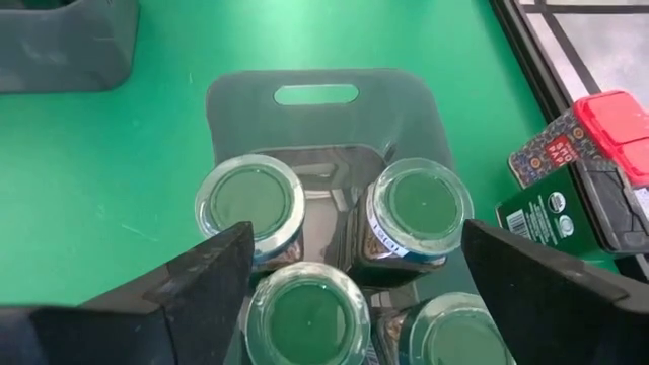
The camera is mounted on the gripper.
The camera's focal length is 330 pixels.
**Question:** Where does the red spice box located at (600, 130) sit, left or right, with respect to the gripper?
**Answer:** Right.

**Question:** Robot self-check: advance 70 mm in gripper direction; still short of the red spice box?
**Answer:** Yes.

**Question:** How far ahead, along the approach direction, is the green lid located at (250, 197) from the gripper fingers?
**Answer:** Roughly 28 mm.

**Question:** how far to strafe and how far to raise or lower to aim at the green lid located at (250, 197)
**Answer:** Left by 40 mm, up by 3 mm.

